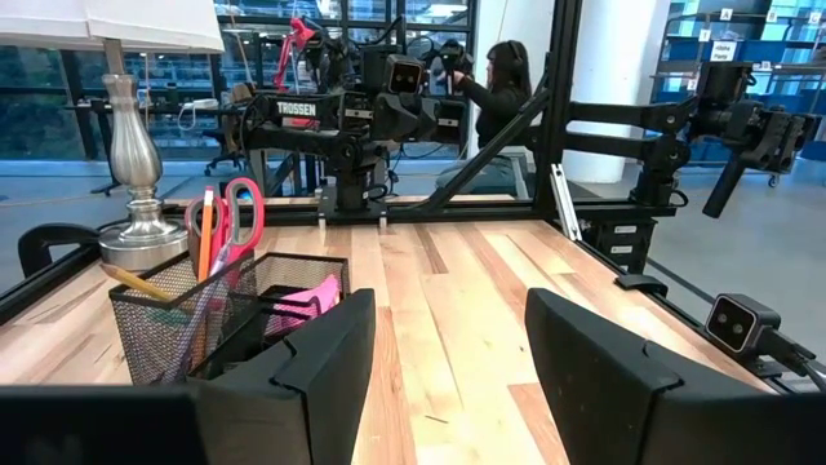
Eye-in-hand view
[INFO] distance, fingertips to the organizer located at column 239, row 299 (m): 0.304
